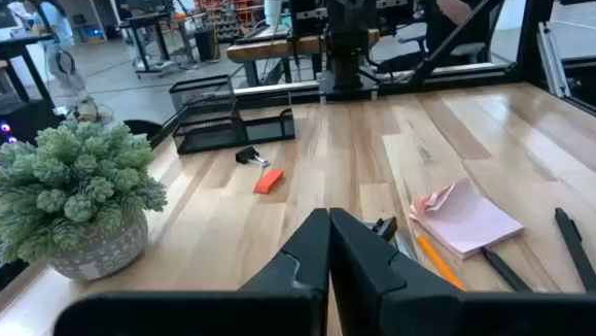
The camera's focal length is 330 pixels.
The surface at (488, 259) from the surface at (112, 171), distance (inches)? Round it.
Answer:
13 inches
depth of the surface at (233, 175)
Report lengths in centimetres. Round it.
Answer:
48 centimetres
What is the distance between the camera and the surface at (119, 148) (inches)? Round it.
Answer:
12 inches
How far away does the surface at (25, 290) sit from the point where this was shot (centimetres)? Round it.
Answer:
33 centimetres
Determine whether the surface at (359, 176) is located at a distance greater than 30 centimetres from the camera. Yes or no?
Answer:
yes
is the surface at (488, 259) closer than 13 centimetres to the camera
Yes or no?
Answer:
no
